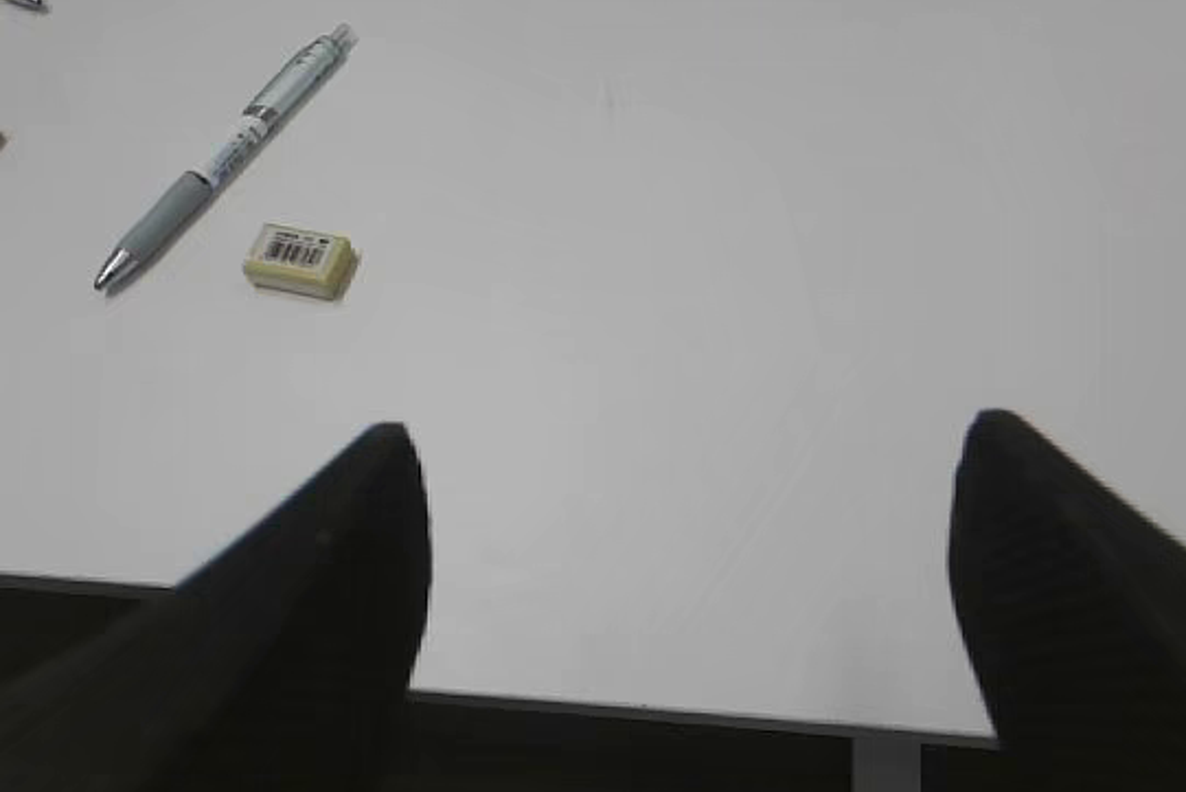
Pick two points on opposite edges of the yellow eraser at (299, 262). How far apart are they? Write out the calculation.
Real size ≈ 2.3 cm
Opposite edges: (294, 293), (306, 230)
Size in the image = sqrt((306 - 294)^2 + (293 - 230)^2) = 64 px
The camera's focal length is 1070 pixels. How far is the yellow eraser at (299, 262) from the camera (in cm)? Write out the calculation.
Depth = focal length * real size / size in the image = 1070 * 2.3 / 64 = 38.5 cm
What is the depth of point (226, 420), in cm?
36.4
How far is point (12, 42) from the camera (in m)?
0.461
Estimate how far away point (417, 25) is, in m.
0.464
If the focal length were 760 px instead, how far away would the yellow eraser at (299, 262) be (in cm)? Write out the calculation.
Depth = focal length * real size / size in the image = 760 * 2.3 / 64 = 27.3 cm
